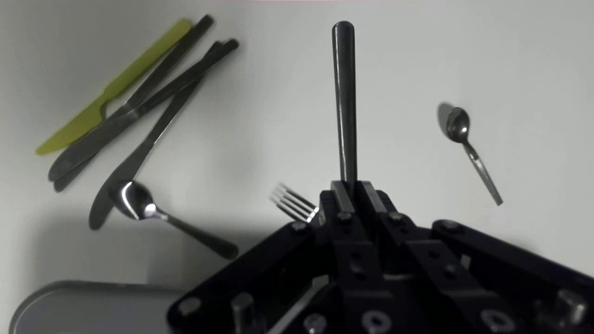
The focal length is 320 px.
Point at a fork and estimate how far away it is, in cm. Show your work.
Position in the image: (300, 209)
Edge pixels: (273, 191), (312, 217)
Span in pixels = sqrt((312 - 273)**2 + (217 - 191)**2) = 47 px
True span ~ 5.0 cm
Distance = focal length * true span / span in pixels = 320 * 5.0 / 47 = 34.0 cm
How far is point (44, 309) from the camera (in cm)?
21.0
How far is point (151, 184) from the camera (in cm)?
30.9
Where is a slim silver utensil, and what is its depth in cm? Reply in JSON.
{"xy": [124, 173], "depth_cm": 30.3}
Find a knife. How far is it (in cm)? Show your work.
Position in the image: (98, 138)
Edge pixels: (48, 174), (235, 39)
Span in pixels = sqrt((235 - 48)**2 + (174 - 39)**2) = 231 px
True span ~ 21.3 cm
Distance = focal length * true span / span in pixels = 320 * 21.3 / 231 = 29.5 cm
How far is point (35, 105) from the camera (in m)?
0.287
